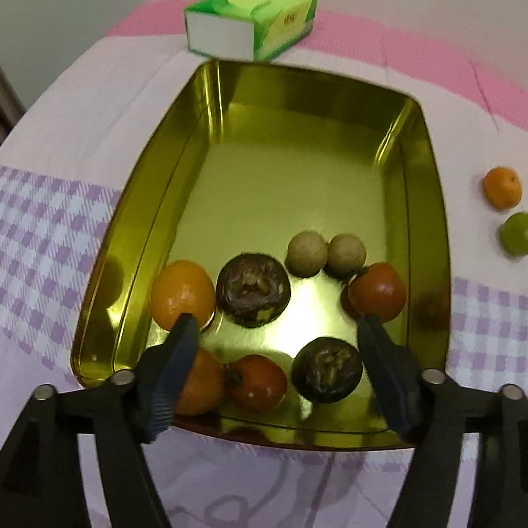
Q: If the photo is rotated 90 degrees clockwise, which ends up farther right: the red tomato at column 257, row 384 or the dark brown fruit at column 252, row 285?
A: the dark brown fruit
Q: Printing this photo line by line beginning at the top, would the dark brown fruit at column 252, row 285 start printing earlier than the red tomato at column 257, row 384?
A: yes
